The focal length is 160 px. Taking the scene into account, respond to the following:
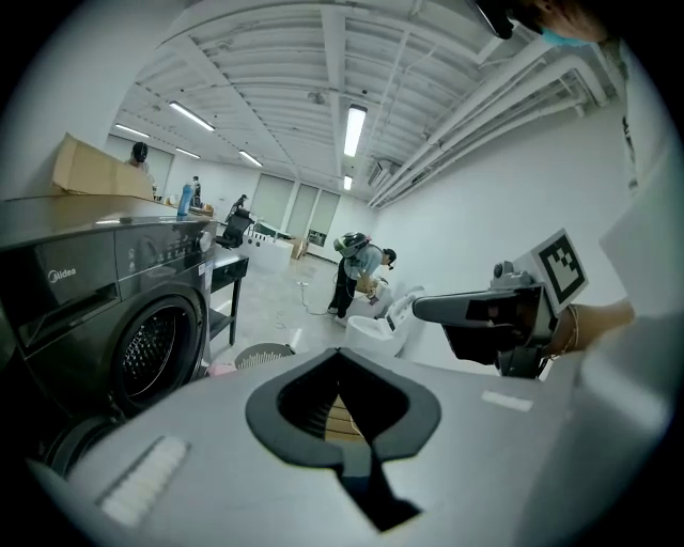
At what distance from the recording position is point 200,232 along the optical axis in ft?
1.194

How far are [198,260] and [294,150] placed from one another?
420.3cm

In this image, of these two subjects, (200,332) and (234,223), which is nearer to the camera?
(200,332)

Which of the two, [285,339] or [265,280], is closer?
[285,339]

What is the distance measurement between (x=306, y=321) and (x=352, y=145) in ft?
8.632

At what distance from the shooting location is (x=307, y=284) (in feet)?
10.981

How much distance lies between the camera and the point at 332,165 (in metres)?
3.674

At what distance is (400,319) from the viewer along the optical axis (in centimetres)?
155.6

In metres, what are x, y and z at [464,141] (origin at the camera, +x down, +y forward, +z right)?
(-1.357, 1.160, 1.324)

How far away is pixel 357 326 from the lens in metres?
1.652

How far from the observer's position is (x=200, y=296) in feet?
1.451

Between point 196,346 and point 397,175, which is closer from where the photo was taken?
point 196,346

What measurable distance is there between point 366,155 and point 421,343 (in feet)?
10.784

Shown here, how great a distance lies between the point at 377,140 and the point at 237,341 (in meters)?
3.336

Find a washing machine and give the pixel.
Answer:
[118,332]

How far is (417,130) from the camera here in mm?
1612

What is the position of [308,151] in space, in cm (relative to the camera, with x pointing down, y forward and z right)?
(-280.5, 325.6, -70.1)

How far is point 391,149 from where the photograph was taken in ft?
7.513
